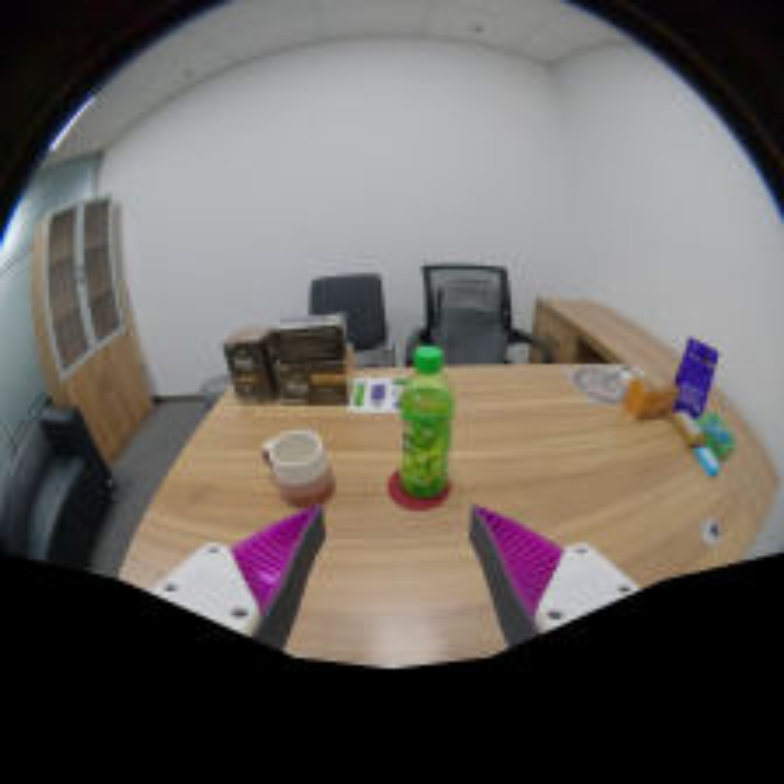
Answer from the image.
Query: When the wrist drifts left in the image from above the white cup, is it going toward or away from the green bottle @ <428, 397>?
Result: away from
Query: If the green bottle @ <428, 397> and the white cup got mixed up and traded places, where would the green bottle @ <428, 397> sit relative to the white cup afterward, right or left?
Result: left
